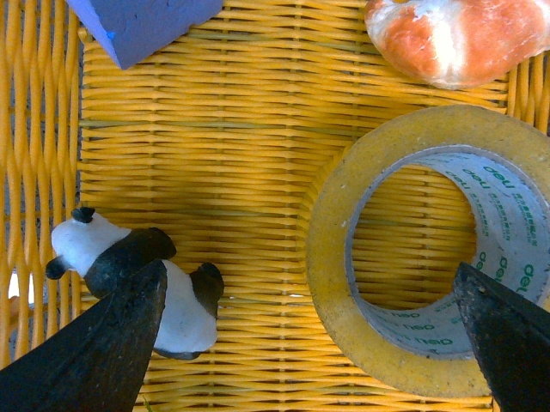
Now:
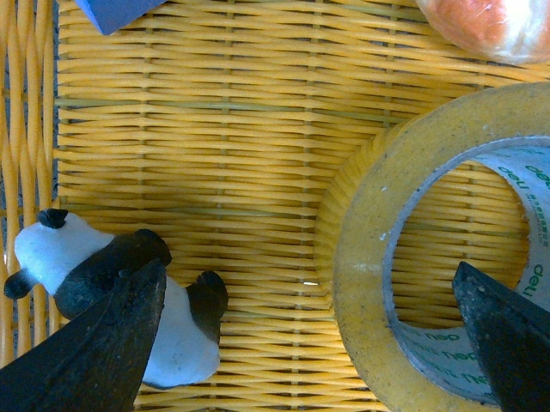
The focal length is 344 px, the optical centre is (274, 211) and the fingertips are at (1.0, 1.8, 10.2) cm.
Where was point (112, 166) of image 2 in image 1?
[126, 175]
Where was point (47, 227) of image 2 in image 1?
[79, 221]
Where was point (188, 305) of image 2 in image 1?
[191, 286]
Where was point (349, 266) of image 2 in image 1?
[318, 247]
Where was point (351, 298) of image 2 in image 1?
[321, 273]
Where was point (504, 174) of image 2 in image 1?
[451, 177]
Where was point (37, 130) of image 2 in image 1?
[65, 146]
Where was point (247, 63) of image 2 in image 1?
[238, 89]
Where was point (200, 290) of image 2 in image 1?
[201, 277]
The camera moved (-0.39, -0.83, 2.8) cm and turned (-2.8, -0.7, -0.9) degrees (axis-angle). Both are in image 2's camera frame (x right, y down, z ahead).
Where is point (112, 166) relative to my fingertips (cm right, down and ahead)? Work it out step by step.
Same point in image 1: (126, 175)
Lens distortion: small
With the camera's turn undone = (126, 175) rotated by (2.8, 0.7, 0.9) degrees = (131, 156)
Parallax in x = 131 − 112 = 19 px
Pixels from centre = 131 − 274 = -143 px
Depth = (focal length × move right − pixels from centre × move ahead) / parallax = (344 × (-0.39) − (-143) × 2.8) / 19 = (-134.16 − (-400.4)) / 19 = 266.24 / 19 = 14.0 cm
Right of the camera = (x − centre x) × depth / focal length = (112 − 274) × 14.0 / 344 = -6.6 cm
Down from the camera = (y − centre y) × depth / focal length = (166 − 211) × 14.0 / 344 = -1.8 cm
Offset = (right, down, depth) − fingertips = (-6.6, -1.8, 14.0) − (1.0, 1.8, 10.2) = (-7.6, -3.6, 3.8) cm
If I closed now, would that point be between the fingertips? no
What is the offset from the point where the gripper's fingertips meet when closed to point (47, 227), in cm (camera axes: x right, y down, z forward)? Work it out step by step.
Same point in image 1: (79, 221)
Lens distortion: small
With the camera's turn undone = (79, 221) rotated by (2.8, 0.7, 0.9) degrees = (85, 201)
Parallax in x = 85 − 47 = 38 px
Pixels from centre = 85 − 274 = -189 px
Depth = (focal length × move right − pixels from centre × move ahead) / parallax = (344 × (-0.39) − (-189) × 2.8) / 38 = (-134.16 − (-529.2)) / 38 = 395.04 / 38 = 10.4 cm
Right of the camera = (x − centre x) × depth / focal length = (47 − 274) × 10.4 / 344 = -6.9 cm
Down from the camera = (y − centre y) × depth / focal length = (227 − 211) × 10.4 / 344 = 0.5 cm
Offset = (right, down, depth) − fingertips = (-6.9, 0.5, 10.4) − (1.0, 1.8, 10.2) = (-7.9, -1.3, 0.2) cm
If I closed now, would that point be between the fingertips? no
